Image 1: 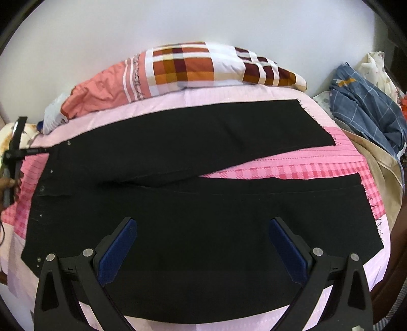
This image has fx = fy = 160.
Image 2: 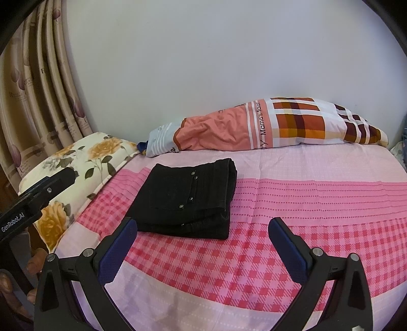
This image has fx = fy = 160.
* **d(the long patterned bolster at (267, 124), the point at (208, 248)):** 38.3 cm
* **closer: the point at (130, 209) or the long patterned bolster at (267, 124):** the point at (130, 209)
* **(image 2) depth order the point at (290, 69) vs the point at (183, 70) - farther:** the point at (183, 70)
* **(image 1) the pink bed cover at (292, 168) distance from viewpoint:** 23.9 cm
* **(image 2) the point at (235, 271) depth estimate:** 21.6 cm
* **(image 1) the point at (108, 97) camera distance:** 38.3 cm
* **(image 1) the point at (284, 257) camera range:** 7.6 cm
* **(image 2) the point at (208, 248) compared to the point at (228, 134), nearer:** the point at (208, 248)
